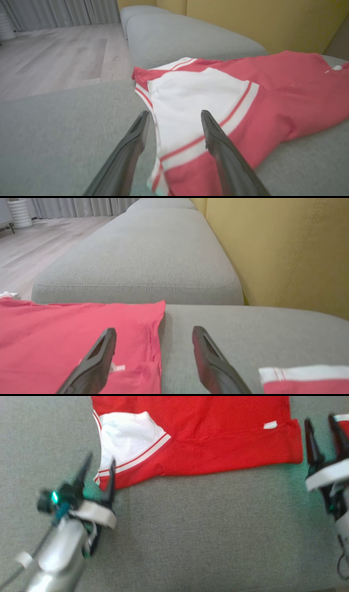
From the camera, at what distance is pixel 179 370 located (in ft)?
0.61

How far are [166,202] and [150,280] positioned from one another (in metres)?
1.37

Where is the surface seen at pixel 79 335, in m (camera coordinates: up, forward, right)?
(-0.049, 0.226, -0.120)

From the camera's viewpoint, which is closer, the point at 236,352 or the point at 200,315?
the point at 236,352

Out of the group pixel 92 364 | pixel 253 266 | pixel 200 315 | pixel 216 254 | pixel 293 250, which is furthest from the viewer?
pixel 216 254

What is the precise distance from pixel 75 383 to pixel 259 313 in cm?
29.6

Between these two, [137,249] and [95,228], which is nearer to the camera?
[137,249]

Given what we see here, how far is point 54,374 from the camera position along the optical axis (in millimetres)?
169

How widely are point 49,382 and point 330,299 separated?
0.50 m

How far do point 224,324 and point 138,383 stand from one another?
14.8 cm

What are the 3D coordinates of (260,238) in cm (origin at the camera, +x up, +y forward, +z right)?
(13.5, 49.9, 20.3)

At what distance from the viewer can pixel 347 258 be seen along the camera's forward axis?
37.1 cm

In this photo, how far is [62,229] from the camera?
2.53m

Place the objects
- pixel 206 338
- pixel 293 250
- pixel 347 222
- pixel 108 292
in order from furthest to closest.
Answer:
pixel 108 292
pixel 293 250
pixel 347 222
pixel 206 338

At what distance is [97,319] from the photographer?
10.20 inches

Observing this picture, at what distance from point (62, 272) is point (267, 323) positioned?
18.45 inches

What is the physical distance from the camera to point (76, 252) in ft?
1.87

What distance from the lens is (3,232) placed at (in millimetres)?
2478

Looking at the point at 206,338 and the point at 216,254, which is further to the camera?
the point at 216,254

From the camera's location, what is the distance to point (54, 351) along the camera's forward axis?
0.20 m

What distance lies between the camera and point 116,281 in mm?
449

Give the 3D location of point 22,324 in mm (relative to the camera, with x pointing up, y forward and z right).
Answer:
(-39, 243, -215)

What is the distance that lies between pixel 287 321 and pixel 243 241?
0.37 meters
